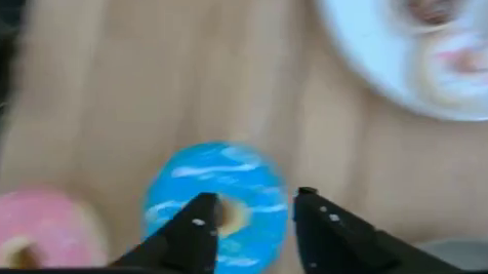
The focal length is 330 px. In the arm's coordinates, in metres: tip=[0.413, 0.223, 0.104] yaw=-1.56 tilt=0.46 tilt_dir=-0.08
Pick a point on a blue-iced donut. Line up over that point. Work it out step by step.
Blue-iced donut: at (253, 174)
Spot straight below the gripper: (239, 190)
Error right in the image ≈ 0.008 m
Error up in the image ≈ 0.008 m
Image right, in the arm's axes = (cos(yaw), sin(yaw)) = (cos(-1.56), sin(-1.56)) = (0.011, -1.000)
Image up, in the arm's axes = (-sin(yaw), cos(yaw)) = (1.000, 0.011)
Move = error right × image right + error up × image up = 0.008 × (0.011, -1.000) + 0.008 × (1.000, 0.011) = (0.008, -0.008) m
Goal = tip + move = (0.413, 0.223) + (0.008, -0.008) = (0.421, 0.215) m
Length of the move = √(0.008² + (-0.008)²) = 0.011 m
Lined up already (within 0.02 m)? 0.011 < 0.02, so yes
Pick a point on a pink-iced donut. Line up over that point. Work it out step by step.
Pink-iced donut: at (23, 239)
Spot straight below the gripper: (239, 190)
Error right in the image ≈ -0.109 m
Error up in the image ≈ -0.025 m
Image right, in the arm's axes = (cos(yaw), sin(yaw)) = (cos(-1.56), sin(-1.56)) = (0.011, -1.000)
Image up, in the arm's axes = (-sin(yaw), cos(yaw)) = (1.000, 0.011)
Move = error right × image right + error up × image up = -0.109 × (0.011, -1.000) + (-0.025) × (1.000, 0.011) = (-0.026, 0.109) m
Goal = tip + move = (0.413, 0.223) + (-0.026, 0.109) = (0.387, 0.332) m
Length of the move = √((-0.026)² + 0.109²) = 0.112 m
Lined up already (within 0.02 m)? 0.112 ≥ 0.02, so no
